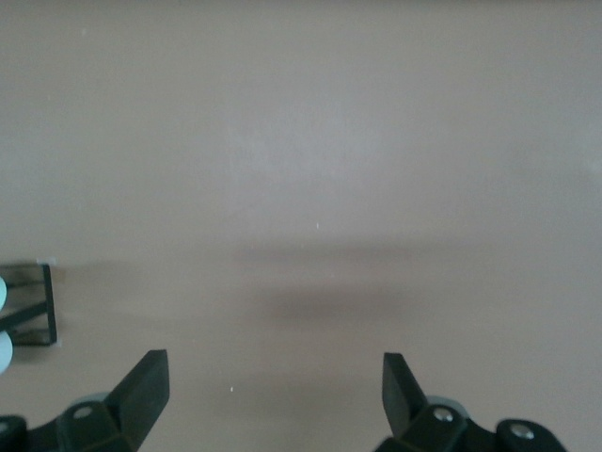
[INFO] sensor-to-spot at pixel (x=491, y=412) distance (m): 0.579
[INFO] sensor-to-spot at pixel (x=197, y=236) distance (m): 0.561
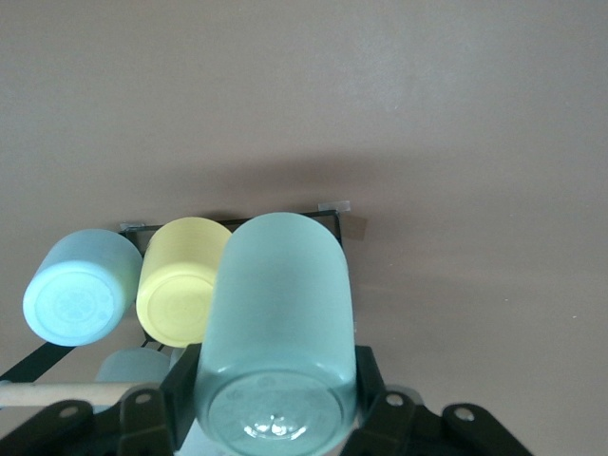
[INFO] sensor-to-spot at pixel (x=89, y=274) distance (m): 0.226
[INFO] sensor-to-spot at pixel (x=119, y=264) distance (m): 0.255
